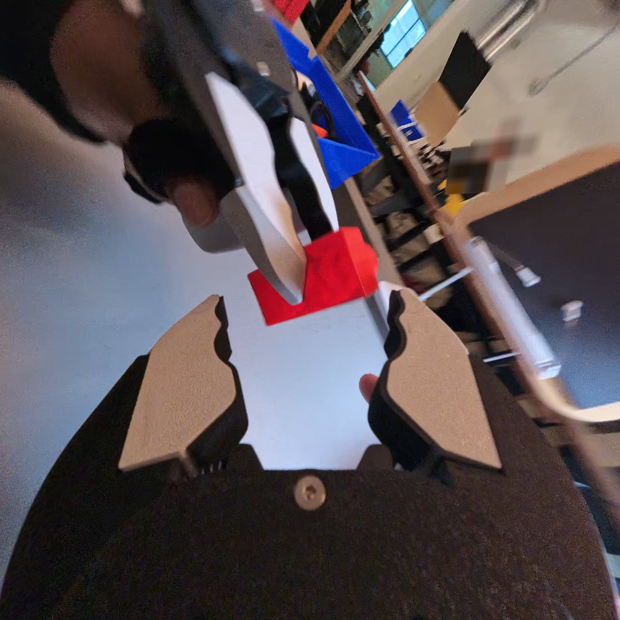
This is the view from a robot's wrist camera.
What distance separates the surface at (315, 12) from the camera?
2.486 m
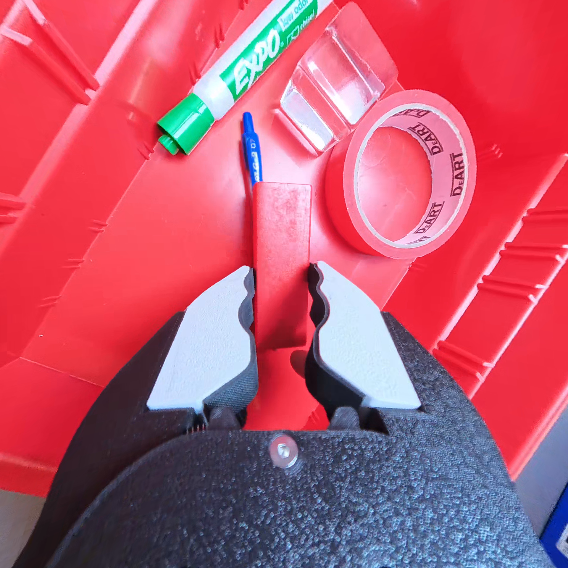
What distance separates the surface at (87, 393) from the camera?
0.135 m
